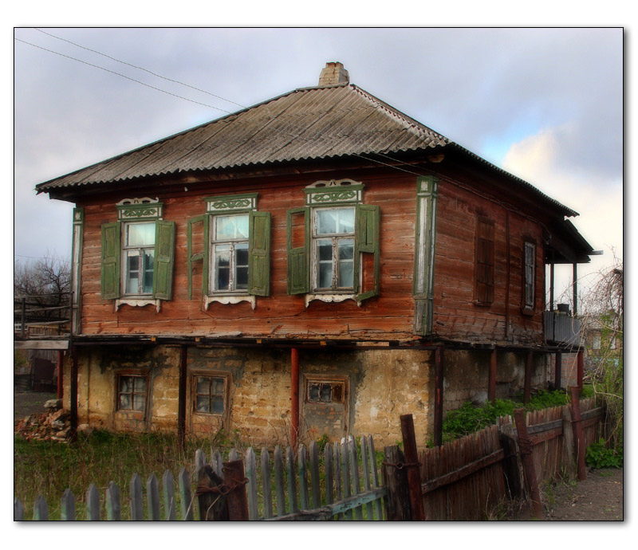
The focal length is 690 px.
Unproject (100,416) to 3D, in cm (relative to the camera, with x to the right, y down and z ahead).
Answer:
(-448, 291, 1427)

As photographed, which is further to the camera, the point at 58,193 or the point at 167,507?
the point at 58,193

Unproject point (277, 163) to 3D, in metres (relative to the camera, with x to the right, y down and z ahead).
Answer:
(-0.68, -1.87, 11.58)

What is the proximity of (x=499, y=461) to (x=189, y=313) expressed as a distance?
691cm

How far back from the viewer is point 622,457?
1064cm

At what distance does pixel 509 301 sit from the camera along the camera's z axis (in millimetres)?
14102

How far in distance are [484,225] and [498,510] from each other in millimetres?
6314

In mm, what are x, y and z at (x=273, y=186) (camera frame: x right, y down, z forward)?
(-790, -1560, 12180)

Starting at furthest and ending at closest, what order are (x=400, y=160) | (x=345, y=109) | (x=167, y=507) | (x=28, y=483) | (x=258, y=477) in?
(x=345, y=109), (x=400, y=160), (x=258, y=477), (x=28, y=483), (x=167, y=507)

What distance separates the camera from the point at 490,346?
40.8 feet

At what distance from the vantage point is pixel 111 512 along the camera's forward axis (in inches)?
171

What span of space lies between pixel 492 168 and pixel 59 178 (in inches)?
333

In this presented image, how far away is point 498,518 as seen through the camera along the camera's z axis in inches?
298

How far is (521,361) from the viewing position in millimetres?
15594

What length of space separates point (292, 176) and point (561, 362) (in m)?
8.89

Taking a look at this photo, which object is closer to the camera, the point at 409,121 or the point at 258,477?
the point at 258,477

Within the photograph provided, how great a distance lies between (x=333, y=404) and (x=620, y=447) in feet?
15.2

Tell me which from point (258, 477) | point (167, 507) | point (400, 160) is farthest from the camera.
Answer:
point (400, 160)

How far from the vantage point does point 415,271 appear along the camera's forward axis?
1104 cm

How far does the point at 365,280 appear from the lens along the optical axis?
11367mm

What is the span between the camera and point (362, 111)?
42.1 feet

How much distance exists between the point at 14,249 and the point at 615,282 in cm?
762
